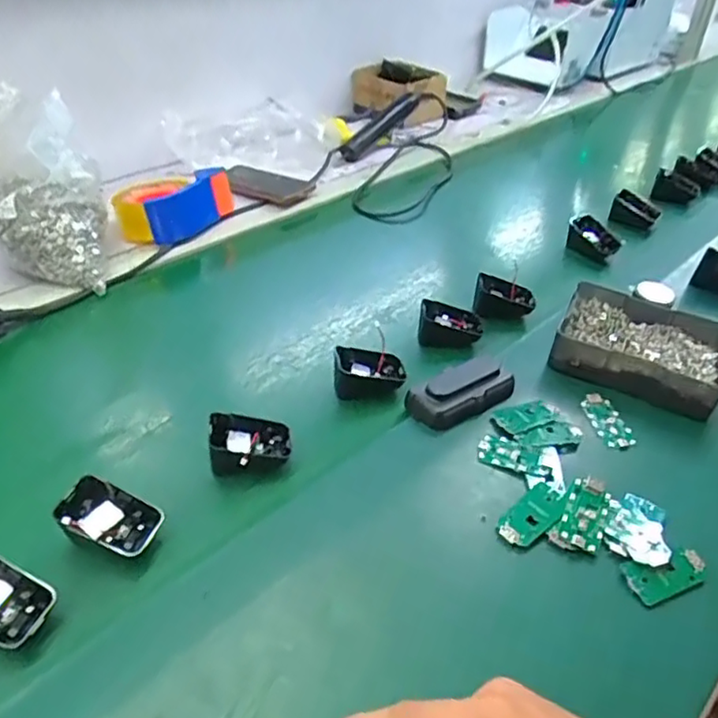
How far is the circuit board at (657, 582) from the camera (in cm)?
45.6
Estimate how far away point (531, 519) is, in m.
0.48
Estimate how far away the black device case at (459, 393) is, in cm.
57.6
